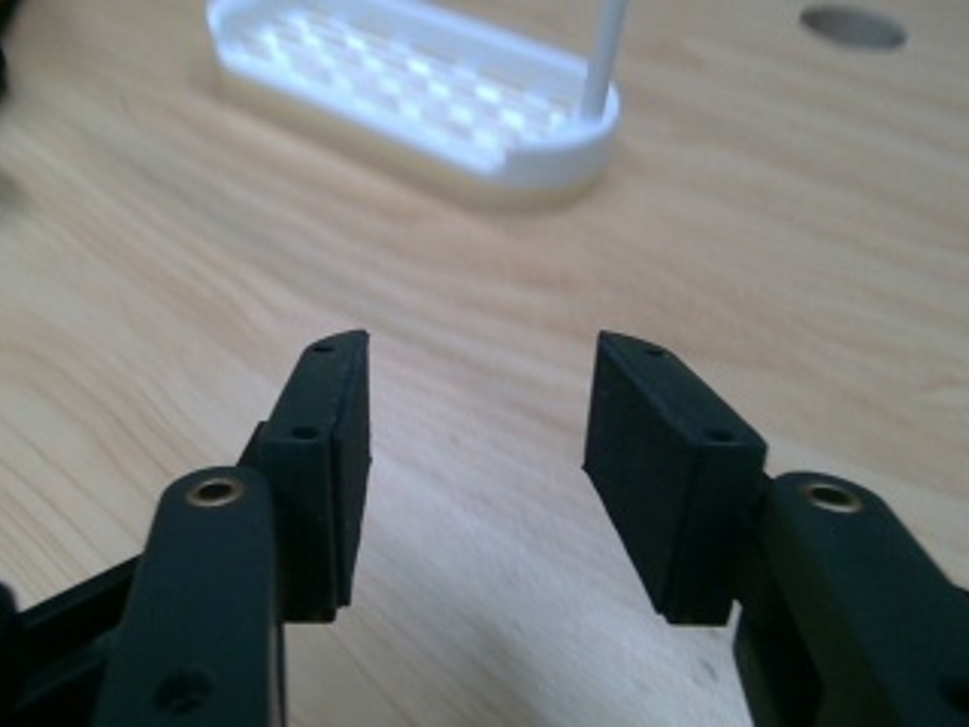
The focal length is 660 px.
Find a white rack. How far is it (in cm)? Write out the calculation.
Pixel: (422, 104)
Endpoints: (252, 102), (622, 102)
Size in pixels = 622 - 252 = 370 px
Real size ≈ 13.8 cm
Distance from the camera = focal length * real size / size in pixels = 660 * 13.8 / 370 = 24.6 cm
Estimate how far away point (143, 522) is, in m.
0.145
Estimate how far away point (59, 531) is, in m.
0.143
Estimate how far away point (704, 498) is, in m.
0.074
